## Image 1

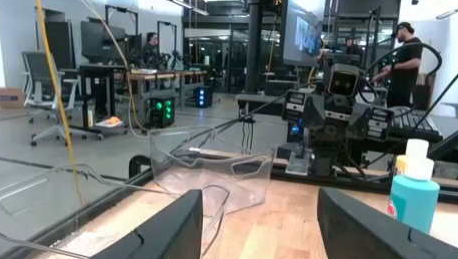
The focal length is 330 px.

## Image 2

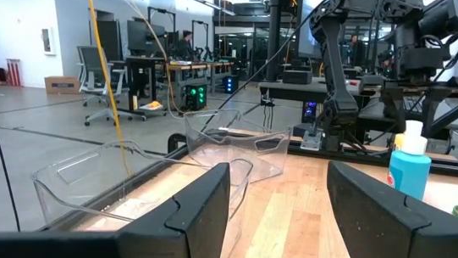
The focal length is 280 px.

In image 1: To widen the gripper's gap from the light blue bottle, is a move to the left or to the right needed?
Left

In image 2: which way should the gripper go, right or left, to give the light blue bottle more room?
Left

